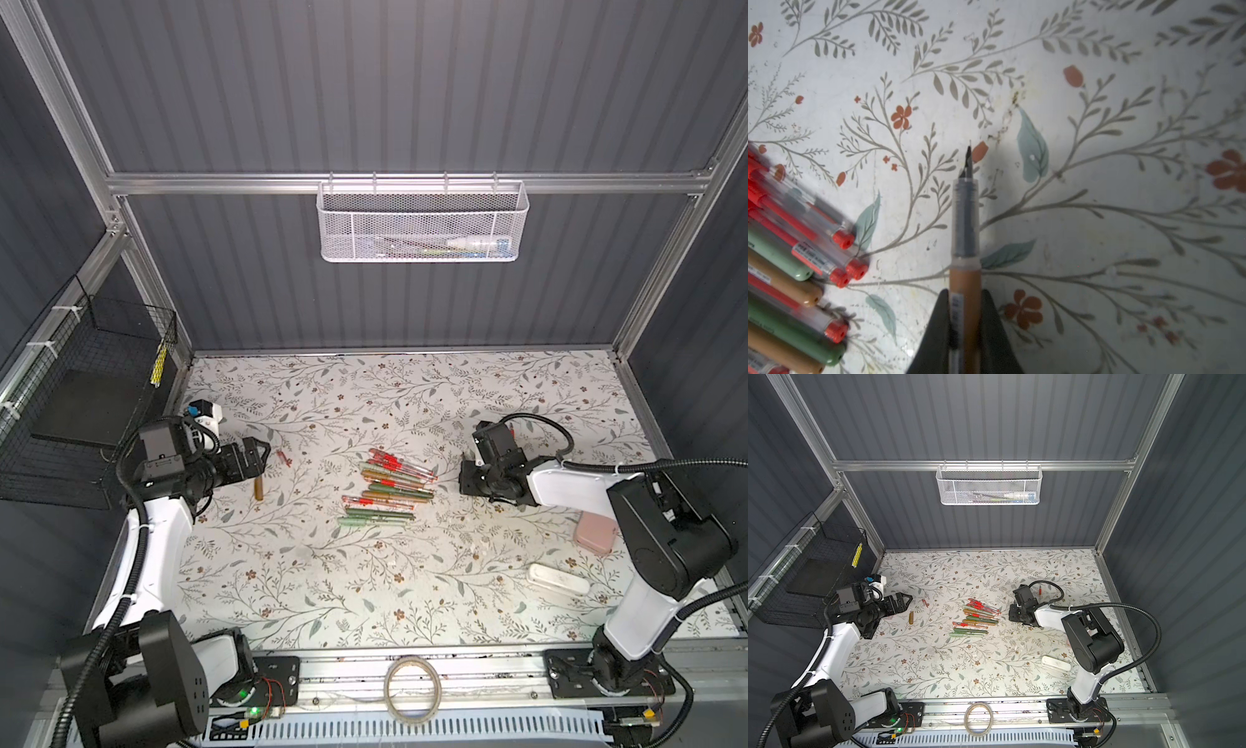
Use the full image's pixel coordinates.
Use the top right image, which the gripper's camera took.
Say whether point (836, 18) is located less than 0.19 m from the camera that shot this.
Yes.
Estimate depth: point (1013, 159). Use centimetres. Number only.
10
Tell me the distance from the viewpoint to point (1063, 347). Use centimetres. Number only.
9
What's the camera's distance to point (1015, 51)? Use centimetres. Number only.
10
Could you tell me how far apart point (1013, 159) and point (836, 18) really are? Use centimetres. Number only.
14
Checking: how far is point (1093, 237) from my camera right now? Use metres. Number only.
0.09
